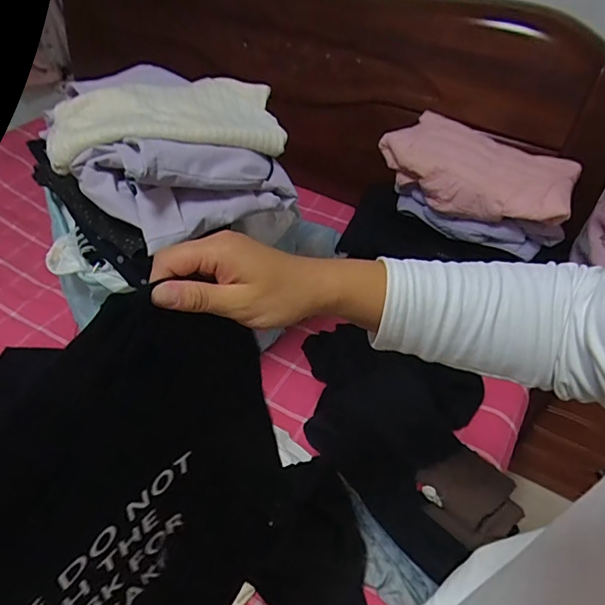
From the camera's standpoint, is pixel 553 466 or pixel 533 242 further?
pixel 553 466

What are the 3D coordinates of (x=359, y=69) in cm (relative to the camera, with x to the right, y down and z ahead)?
(14.4, -58.5, 118.7)

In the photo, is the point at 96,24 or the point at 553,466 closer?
the point at 553,466

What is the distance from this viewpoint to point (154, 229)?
1.916ft

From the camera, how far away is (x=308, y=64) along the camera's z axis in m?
1.248

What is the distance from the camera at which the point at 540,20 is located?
926mm

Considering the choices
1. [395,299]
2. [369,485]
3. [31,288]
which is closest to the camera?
[395,299]

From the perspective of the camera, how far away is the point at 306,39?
117.9 centimetres

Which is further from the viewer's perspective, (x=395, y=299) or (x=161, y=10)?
(x=161, y=10)

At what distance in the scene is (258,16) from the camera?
1179 millimetres

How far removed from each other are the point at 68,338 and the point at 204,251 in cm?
90.6

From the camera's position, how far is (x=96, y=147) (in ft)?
1.918

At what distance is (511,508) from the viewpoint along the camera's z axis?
0.634 meters

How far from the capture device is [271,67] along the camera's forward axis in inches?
51.03

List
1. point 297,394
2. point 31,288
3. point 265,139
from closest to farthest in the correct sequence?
1. point 265,139
2. point 297,394
3. point 31,288

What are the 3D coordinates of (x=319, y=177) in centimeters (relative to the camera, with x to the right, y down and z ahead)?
(5.3, -38.7, 146.7)

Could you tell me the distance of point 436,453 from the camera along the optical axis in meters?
0.748

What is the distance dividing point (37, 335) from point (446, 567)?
939mm

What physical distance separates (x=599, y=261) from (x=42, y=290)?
1.252 m

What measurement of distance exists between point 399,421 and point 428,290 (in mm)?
488

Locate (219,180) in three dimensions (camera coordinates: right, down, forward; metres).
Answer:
(-0.103, -0.151, 0.586)

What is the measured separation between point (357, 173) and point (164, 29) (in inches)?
27.14

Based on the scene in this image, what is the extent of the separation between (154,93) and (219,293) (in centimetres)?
48.5
